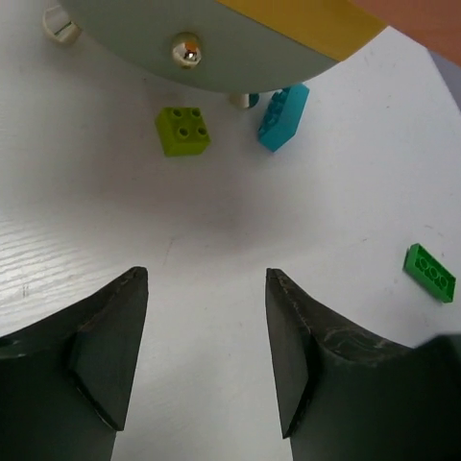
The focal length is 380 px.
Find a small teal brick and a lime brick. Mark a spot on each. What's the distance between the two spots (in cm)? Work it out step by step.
Small teal brick: pixel (286, 106), depth ≈ 33.1 cm
Lime brick: pixel (181, 129), depth ≈ 27.9 cm
Difference across the image ≈ 9.4 cm
Depth difference = 33.1 − 27.9 = 5.2 cm
Total distance = √(difference across the image² + depth difference²) = √(9.4² + 5.2²) = 10.7 cm
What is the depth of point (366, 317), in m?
0.339
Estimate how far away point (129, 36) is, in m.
0.249
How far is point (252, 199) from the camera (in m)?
0.318
